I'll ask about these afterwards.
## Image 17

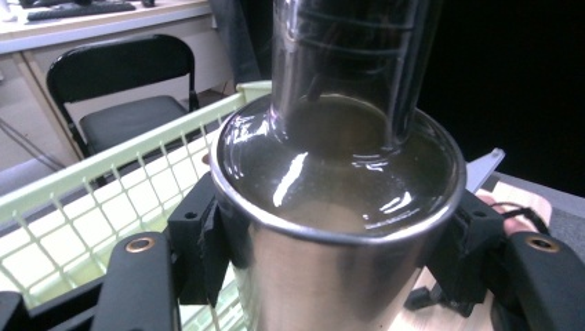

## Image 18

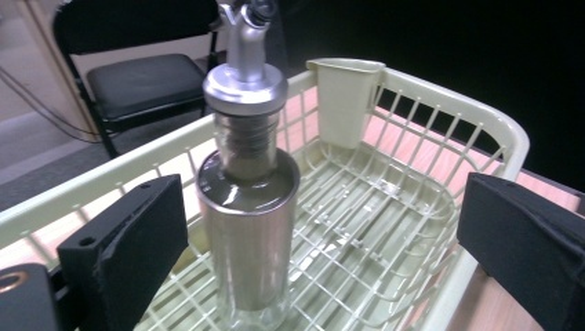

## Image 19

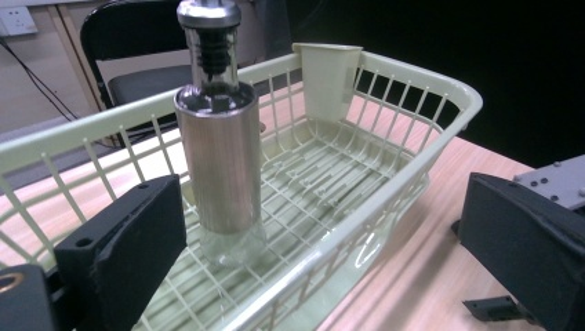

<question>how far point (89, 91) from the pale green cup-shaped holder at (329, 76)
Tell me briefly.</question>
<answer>Straight line: 1.401 m.</answer>
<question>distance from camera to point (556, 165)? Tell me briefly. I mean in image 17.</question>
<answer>I'd say 1.139 m.</answer>
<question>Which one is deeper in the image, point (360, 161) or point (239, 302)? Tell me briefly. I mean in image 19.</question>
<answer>It would be point (360, 161).</answer>
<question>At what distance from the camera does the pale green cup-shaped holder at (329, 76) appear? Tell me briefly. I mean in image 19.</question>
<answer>Looks like 0.376 m.</answer>
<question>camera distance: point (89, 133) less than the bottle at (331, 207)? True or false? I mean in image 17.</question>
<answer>False.</answer>
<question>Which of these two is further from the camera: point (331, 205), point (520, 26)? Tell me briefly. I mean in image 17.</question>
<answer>Point (520, 26) sits farther back.</answer>
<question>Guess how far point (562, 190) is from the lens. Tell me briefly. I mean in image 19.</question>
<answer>Maybe 0.227 m.</answer>
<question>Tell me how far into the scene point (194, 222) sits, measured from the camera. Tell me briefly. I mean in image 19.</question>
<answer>I'd say 0.334 m.</answer>
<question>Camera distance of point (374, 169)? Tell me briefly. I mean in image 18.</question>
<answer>Around 0.398 m.</answer>
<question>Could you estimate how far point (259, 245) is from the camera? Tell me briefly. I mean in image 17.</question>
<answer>Around 0.061 m.</answer>
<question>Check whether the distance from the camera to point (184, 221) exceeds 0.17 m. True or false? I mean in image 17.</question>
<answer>False.</answer>
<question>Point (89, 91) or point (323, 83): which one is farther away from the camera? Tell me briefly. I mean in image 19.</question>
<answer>Point (89, 91) is deeper.</answer>
